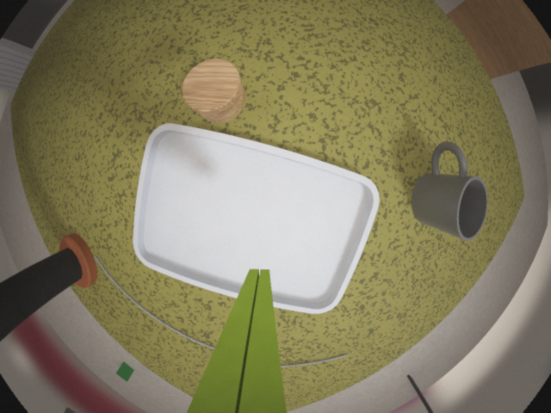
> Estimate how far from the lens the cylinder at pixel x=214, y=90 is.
5.5 in.
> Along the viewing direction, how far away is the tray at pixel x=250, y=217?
7.8 in.
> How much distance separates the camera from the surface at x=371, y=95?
7.2 in.
